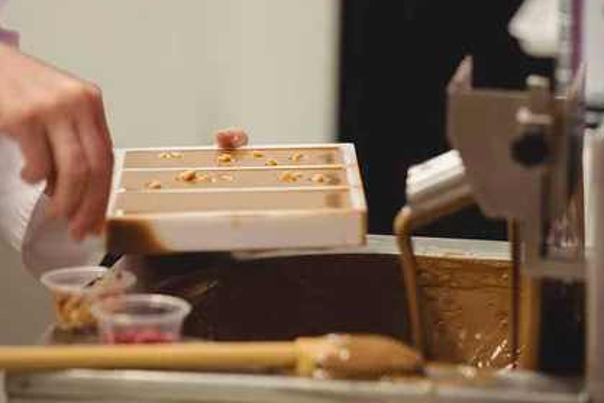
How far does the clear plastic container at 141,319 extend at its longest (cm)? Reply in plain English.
Lengthwise, the clear plastic container at 141,319 comes in at around 6.7 centimeters.

